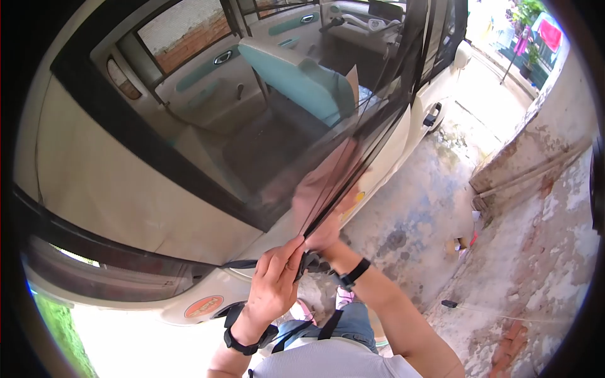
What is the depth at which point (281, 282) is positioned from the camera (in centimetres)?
24.9

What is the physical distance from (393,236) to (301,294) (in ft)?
2.424

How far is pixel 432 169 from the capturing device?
1348 mm

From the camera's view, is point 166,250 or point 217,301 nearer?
point 166,250

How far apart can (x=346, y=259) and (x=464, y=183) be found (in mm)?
1485

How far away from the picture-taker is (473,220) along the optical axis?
1108mm

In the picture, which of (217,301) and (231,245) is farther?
(217,301)

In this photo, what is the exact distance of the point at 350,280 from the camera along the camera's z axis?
368 mm

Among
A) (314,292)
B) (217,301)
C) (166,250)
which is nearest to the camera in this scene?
(166,250)

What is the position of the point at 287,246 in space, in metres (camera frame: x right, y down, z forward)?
(-0.030, 0.087, 0.269)

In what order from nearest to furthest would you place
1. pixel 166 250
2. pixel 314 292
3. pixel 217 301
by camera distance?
pixel 166 250 → pixel 217 301 → pixel 314 292

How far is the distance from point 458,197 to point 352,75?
4.031ft

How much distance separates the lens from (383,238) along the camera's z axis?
1226 mm

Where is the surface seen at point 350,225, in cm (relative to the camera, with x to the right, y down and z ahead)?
(29.1, 27.6, 132.7)

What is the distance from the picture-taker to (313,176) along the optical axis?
0.374m

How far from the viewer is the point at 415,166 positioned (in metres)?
1.390

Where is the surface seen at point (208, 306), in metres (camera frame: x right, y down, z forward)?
(-0.256, 0.307, 0.378)

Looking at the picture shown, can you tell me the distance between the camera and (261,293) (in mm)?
252

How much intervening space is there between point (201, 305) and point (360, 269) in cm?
38.9

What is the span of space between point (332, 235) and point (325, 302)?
0.972 metres

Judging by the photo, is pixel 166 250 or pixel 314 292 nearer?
pixel 166 250

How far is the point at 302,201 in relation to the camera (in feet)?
1.225

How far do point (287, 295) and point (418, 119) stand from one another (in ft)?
2.150
